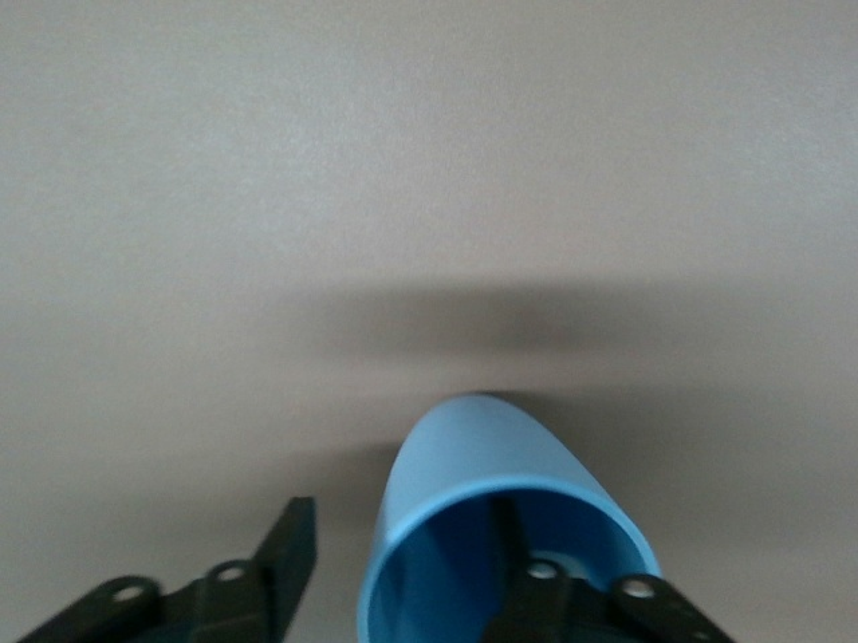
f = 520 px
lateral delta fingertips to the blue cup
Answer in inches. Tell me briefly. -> From here, 0.4 in to the right.
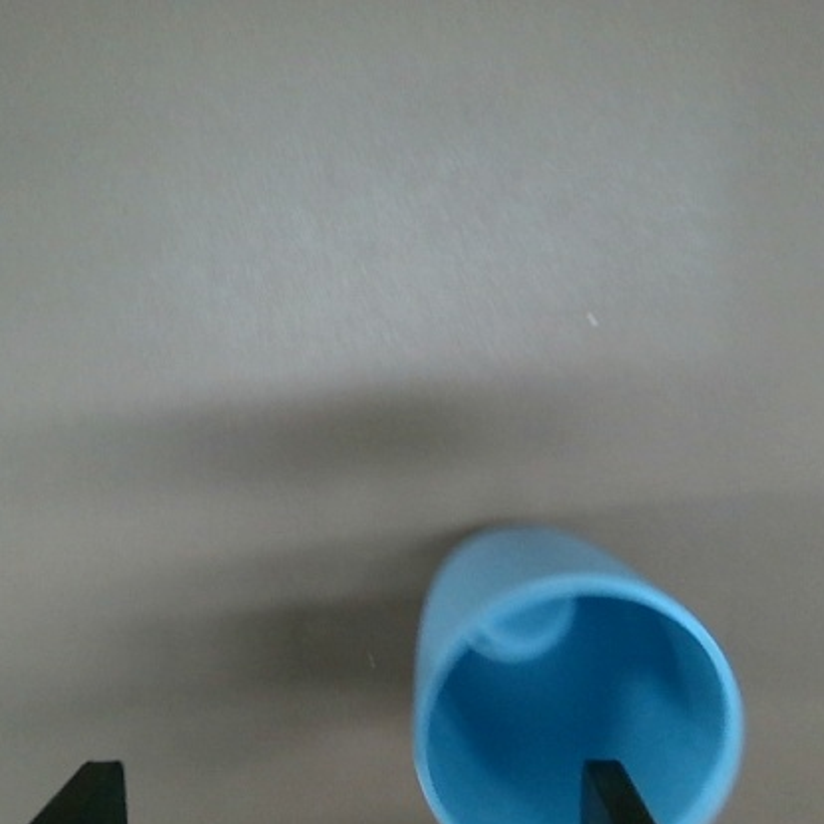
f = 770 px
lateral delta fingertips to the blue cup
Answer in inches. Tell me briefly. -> From here, 2.7 in to the right.
